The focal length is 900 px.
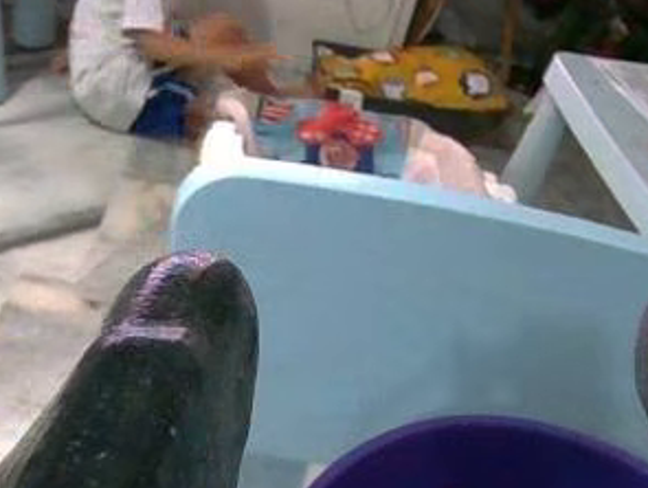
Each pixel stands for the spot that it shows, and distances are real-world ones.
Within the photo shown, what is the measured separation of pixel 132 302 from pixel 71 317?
1188mm

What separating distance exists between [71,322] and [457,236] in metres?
0.833

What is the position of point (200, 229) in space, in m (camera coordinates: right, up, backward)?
(-0.067, 0.008, -0.498)

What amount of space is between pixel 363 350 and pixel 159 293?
457 mm

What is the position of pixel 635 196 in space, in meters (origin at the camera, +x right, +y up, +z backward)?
(0.354, 0.053, -0.986)

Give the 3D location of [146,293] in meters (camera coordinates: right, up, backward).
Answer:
(-0.016, -0.005, -0.084)

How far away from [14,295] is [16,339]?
81mm

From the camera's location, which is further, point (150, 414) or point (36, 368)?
point (36, 368)

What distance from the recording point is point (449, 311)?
1.722ft

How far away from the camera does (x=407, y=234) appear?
1.646ft

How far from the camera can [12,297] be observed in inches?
48.31

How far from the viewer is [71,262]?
4.284 ft

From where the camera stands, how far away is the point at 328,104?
1449 millimetres

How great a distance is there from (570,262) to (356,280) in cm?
12.5

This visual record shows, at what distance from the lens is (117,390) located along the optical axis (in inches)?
2.79

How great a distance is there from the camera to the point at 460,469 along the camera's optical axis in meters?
0.442

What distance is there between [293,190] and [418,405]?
6.41 inches

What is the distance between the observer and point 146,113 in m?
1.592

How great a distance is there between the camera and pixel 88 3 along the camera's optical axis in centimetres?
151.2
